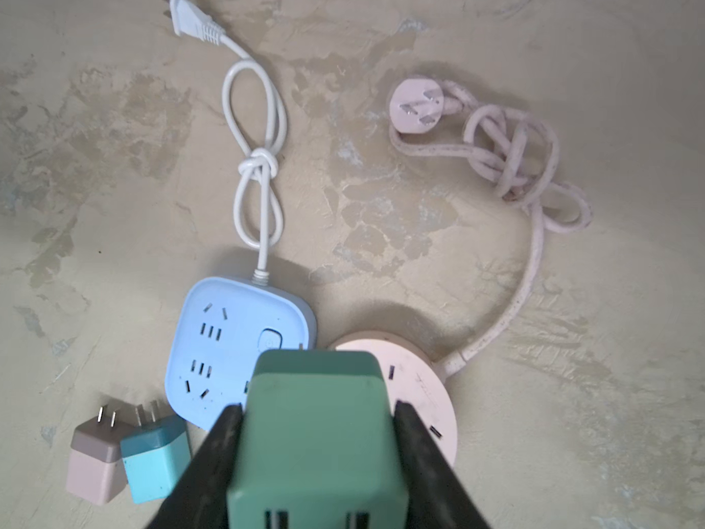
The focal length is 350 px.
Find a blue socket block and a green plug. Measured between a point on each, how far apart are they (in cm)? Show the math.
Blue socket block: pixel (238, 319), depth ≈ 23.8 cm
Green plug: pixel (316, 485), depth ≈ 7.4 cm
Offset in the image plane ≈ 5.4 cm
Depth offset = 23.8 - 7.4 = 16.4 cm
Distance = sqrt(offset in the image plane^2 + depth offset^2) = sqrt(5.4^2 + 16.4^2) = 17.3 cm
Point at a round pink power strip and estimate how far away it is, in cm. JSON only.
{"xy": [415, 385], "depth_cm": 21.0}
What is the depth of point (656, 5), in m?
0.227
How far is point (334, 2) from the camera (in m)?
0.277
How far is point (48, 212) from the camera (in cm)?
32.0
